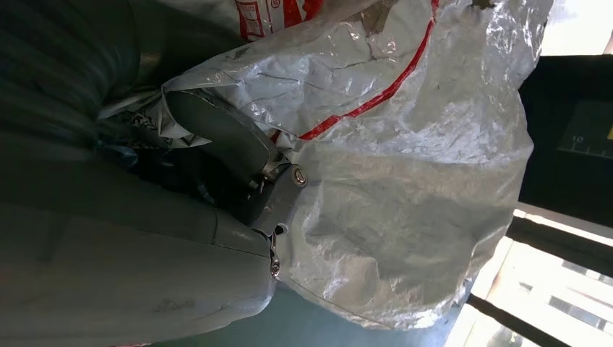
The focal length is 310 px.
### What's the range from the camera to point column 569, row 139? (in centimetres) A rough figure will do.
Roughly 24 centimetres from the viewpoint.

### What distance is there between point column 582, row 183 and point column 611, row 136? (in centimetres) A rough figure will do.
Close to 4 centimetres.

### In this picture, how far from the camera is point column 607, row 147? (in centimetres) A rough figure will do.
The camera is 22 centimetres from point column 607, row 147.

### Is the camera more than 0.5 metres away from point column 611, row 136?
no

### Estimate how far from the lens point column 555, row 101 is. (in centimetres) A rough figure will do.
Approximately 25 centimetres.

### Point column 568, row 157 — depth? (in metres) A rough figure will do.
I'd say 0.24 metres.

